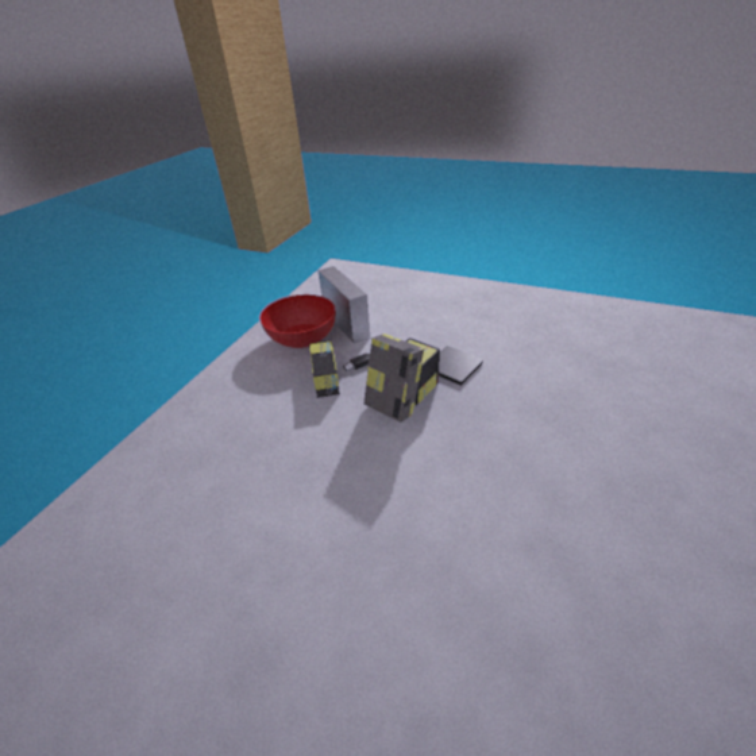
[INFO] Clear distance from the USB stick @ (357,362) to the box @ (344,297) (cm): 3.9 centimeters
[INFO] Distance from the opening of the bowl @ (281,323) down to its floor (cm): 3.8 centimeters
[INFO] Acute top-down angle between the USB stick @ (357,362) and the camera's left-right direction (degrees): 33°
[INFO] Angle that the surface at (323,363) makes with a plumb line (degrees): 90°
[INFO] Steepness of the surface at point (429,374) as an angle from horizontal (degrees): 90°
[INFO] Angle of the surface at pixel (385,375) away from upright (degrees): 16°
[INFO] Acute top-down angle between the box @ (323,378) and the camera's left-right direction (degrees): 80°
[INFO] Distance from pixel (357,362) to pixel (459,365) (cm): 13.3 centimeters
